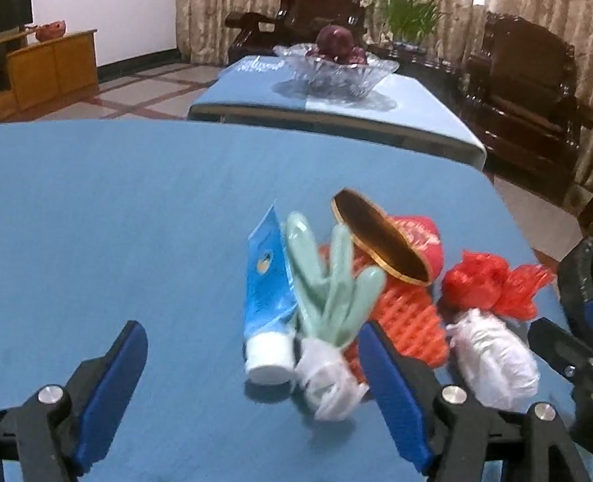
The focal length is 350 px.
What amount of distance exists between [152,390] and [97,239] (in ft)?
0.53

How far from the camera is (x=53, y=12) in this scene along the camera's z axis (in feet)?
6.09

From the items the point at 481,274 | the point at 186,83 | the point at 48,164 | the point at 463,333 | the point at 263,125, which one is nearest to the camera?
the point at 463,333

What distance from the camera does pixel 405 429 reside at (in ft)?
0.25

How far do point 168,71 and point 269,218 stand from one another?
3364 mm

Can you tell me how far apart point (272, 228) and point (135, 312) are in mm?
117

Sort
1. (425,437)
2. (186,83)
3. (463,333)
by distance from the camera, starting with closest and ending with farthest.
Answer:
(425,437), (463,333), (186,83)

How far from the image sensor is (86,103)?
215.2 centimetres

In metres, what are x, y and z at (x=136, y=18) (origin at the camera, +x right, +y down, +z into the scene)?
(-1.524, -2.254, 2.677)

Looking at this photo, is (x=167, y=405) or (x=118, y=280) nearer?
(x=167, y=405)

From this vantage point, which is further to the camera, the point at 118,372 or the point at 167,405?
the point at 167,405

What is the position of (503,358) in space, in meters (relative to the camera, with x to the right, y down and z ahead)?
(0.124, 0.068, 0.170)

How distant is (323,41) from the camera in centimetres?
62.9

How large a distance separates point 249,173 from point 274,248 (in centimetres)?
16.8

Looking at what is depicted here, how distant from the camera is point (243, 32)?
85.51 inches

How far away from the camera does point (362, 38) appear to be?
7.362 ft

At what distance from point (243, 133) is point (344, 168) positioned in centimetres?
15.9

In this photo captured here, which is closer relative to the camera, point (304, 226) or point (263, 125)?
point (304, 226)

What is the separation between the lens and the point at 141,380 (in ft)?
0.59

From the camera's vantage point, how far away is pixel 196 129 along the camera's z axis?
476 millimetres

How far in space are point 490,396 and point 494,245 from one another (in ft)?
0.67

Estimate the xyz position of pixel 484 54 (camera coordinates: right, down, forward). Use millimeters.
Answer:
(1339, -1257, 1877)

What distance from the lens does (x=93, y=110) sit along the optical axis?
201.2 cm
